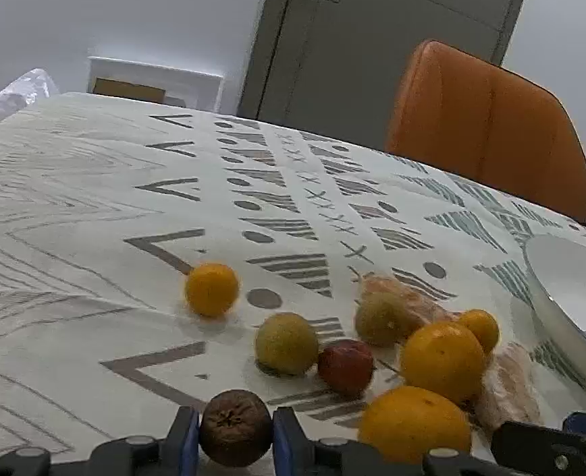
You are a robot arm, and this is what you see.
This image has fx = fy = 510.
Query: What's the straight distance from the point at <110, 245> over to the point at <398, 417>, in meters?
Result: 0.166 meters
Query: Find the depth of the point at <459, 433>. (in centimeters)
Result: 16.4 centimeters
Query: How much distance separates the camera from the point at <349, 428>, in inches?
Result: 7.6 inches
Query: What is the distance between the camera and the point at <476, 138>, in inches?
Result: 33.7 inches
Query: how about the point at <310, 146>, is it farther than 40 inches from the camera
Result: no
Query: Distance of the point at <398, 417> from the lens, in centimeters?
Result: 16.4 centimeters
